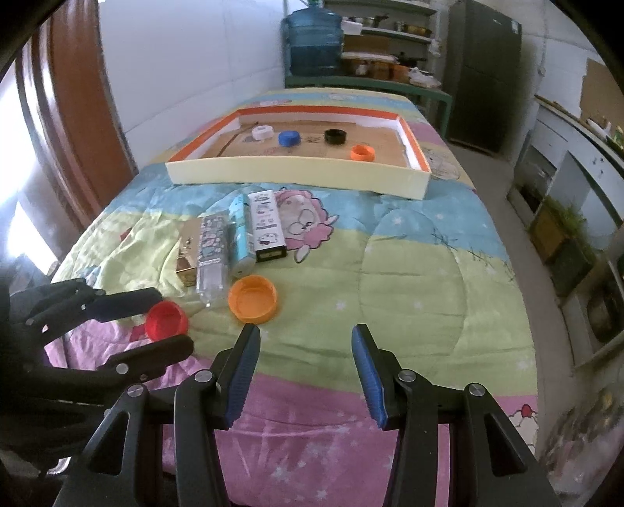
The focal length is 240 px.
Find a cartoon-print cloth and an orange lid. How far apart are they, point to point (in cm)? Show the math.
Cartoon-print cloth: pixel (423, 272), depth ≈ 16.6 cm
Orange lid: pixel (252, 298), depth ≈ 15.1 cm
Gap in the image plane ≈ 12.3 cm
Depth gap = 16.6 - 15.1 = 1.5 cm
Distance = √(gap in the image plane² + depth gap²) = √(12.3² + 1.5²) = 12.4 cm
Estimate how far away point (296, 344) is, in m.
0.14
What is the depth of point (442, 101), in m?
0.82
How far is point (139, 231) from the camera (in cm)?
20.7
